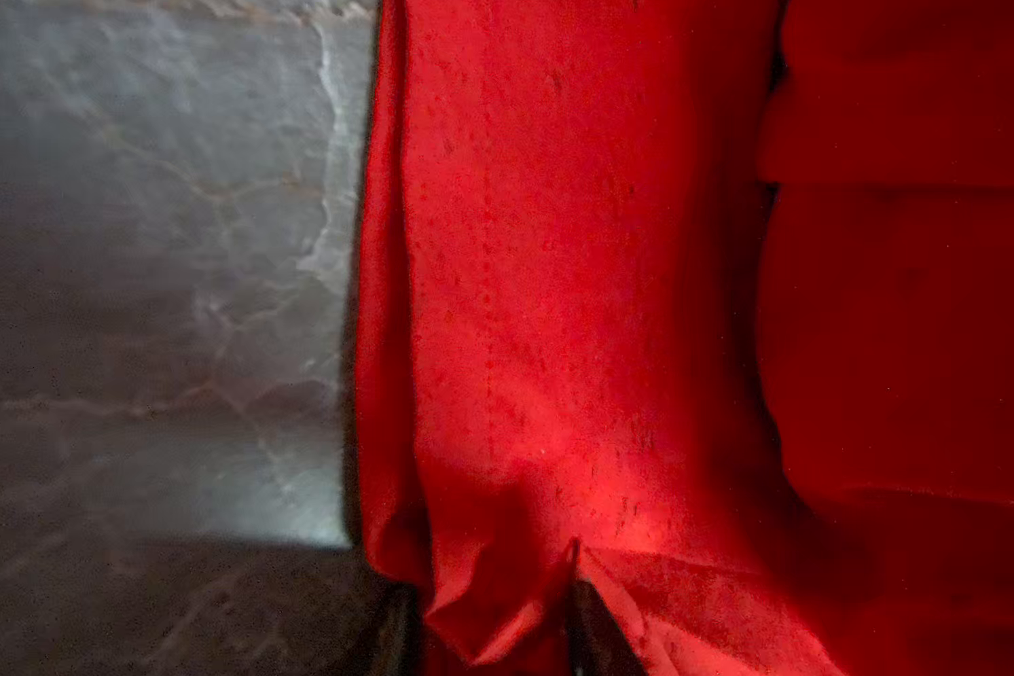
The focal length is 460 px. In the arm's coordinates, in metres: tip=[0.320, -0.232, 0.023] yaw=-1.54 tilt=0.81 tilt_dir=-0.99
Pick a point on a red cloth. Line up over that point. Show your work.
Red cloth: at (564, 416)
Where the gripper would land: (478, 607)
Gap right in the image ≈ 0.031 m
Gap up in the image ≈ 0.033 m
Image right, in the arm's axes = (cos(yaw), sin(yaw)) = (cos(-1.54), sin(-1.54)) = (0.031, -1.000)
Image up, in the arm's axes = (-sin(yaw), cos(yaw)) = (1.000, 0.031)
Move = gap right × image right + gap up × image up = 0.031 × (0.031, -1.000) + 0.033 × (1.000, 0.031) = (0.034, -0.030) m
New position = tip + move = (0.320, -0.232) + (0.034, -0.030) = (0.354, -0.262) m
Length of the move = √(0.034² + (-0.030)²) = 0.045 m
Already lined up (within 0.02 m)? 0.045 ≥ 0.02, so no
